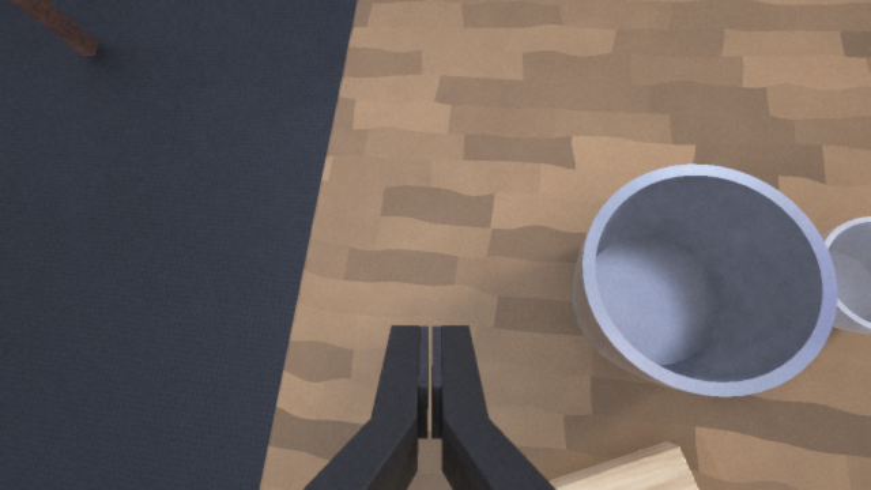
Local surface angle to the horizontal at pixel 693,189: 87 deg
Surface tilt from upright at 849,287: 90 deg
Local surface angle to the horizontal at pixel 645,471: 0 deg
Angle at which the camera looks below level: 73 deg
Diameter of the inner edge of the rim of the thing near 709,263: 7 centimeters
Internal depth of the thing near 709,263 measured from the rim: 6 centimeters
